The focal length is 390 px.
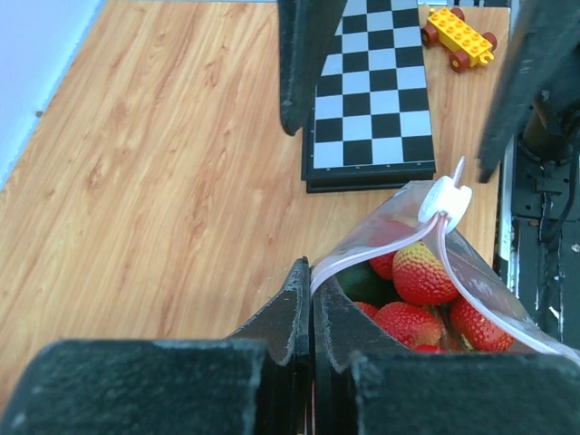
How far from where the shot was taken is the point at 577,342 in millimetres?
371

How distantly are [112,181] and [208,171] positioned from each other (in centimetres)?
14.7

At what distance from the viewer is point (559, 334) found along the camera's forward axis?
0.38 metres

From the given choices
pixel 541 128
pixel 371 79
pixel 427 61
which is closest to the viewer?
pixel 541 128

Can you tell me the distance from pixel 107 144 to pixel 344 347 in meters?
0.63

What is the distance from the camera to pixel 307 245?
480mm

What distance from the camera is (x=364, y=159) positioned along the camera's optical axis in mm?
465

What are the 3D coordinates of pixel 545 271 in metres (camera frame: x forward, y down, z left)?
(0.405, 0.059, -0.278)

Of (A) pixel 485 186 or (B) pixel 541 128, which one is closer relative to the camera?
(B) pixel 541 128

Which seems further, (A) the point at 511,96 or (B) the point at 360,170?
(B) the point at 360,170

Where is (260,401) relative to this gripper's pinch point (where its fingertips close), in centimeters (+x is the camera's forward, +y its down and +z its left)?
(-11.6, -0.3, 1.1)

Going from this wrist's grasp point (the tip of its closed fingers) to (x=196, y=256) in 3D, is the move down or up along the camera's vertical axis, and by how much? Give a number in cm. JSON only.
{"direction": "down", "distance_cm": 3.1}

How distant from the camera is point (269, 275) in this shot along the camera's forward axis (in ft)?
1.56

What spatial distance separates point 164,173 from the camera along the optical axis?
1.866 ft

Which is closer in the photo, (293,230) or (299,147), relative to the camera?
(293,230)

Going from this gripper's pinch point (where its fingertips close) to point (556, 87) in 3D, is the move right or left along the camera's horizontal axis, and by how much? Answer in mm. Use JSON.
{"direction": "right", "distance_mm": 242}

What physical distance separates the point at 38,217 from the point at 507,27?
728 millimetres

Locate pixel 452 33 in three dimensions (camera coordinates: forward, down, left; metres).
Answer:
(0.518, -0.252, -0.222)

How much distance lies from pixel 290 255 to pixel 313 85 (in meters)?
0.34

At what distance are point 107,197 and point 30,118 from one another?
24.4 centimetres

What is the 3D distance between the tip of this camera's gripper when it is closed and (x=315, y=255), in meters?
0.33

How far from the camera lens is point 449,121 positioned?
0.50m

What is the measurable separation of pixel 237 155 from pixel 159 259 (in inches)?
6.88

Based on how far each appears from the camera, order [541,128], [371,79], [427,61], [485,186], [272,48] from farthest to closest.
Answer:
[272,48] > [427,61] > [371,79] > [485,186] > [541,128]

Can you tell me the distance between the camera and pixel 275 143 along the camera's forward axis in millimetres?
548

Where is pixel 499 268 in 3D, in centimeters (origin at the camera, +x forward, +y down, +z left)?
(41.9, 5.7, -23.4)

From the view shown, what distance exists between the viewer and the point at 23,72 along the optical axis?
66.0 cm
